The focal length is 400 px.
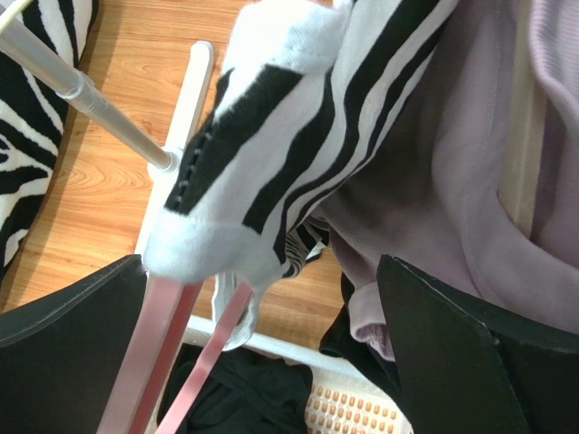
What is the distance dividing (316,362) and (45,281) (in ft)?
1.347

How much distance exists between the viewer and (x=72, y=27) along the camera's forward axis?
1.736 ft

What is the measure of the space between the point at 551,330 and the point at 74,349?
0.102m

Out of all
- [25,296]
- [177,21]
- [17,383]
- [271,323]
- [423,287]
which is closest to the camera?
[17,383]

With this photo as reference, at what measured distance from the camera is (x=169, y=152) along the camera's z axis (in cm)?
52.1

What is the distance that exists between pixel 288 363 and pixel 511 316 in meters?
0.354

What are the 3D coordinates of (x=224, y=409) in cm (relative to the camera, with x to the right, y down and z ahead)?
(-6.7, 19.9, 40.9)

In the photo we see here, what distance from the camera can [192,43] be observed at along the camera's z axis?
594mm

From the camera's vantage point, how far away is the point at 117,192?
0.562 metres

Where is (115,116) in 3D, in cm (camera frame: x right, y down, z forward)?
(-16.3, -9.4, 36.7)

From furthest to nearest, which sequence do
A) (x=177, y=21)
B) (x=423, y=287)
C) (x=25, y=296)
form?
(x=177, y=21) → (x=25, y=296) → (x=423, y=287)

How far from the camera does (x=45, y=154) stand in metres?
0.527

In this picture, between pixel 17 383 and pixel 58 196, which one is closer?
pixel 17 383

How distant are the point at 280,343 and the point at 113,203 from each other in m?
0.326

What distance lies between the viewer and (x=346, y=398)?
476mm

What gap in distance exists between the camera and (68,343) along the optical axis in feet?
0.290

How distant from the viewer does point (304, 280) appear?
20.09 inches

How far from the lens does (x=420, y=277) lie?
4.57 inches

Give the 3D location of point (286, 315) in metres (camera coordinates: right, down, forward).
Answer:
(-0.005, 0.123, 0.505)

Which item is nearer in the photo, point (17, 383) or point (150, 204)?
point (17, 383)

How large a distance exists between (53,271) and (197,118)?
0.986 ft

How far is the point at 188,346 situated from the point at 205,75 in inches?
14.56

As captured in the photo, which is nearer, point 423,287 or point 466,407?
point 466,407
